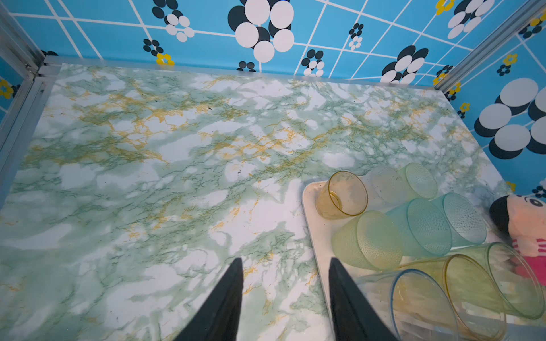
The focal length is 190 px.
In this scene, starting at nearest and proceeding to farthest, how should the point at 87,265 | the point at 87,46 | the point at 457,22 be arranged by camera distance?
the point at 87,265 < the point at 87,46 < the point at 457,22

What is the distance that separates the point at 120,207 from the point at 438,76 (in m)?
1.007

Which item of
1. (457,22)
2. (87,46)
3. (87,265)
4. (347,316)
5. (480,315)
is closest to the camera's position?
(347,316)

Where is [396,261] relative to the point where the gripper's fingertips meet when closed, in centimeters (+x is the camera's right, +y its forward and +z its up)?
(15.5, 17.1, -8.4)

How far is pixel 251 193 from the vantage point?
1.180 ft

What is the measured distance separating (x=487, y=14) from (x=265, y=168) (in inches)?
30.38

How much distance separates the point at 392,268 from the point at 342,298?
242mm

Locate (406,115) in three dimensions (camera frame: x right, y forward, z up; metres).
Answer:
(0.379, 0.599, 0.123)

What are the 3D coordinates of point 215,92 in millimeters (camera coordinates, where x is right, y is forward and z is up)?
(-161, 446, 143)

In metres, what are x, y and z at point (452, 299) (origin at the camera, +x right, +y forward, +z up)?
(0.194, 0.223, -0.155)

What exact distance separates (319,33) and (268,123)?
0.863 ft

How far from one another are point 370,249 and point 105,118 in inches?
19.46

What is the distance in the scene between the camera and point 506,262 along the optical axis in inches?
10.52

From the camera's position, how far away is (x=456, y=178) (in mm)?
527

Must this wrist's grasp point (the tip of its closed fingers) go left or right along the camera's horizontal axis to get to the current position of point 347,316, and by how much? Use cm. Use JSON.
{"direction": "right", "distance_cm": 2.3}

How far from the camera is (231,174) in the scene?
0.366 metres

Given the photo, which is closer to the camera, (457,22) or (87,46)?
(87,46)

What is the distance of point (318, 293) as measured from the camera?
0.314 metres

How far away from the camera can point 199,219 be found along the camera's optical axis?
1.042ft

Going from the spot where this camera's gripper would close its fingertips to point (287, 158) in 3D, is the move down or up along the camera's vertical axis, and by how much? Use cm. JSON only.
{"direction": "up", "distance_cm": 5.1}

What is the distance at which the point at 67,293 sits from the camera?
24.1cm

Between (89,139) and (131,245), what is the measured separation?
0.193 metres

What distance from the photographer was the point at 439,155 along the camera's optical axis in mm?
551

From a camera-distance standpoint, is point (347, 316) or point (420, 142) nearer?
point (347, 316)

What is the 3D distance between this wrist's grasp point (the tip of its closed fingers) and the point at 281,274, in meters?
0.252

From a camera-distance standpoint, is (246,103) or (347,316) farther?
(246,103)

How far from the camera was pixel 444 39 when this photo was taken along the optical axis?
0.597 meters
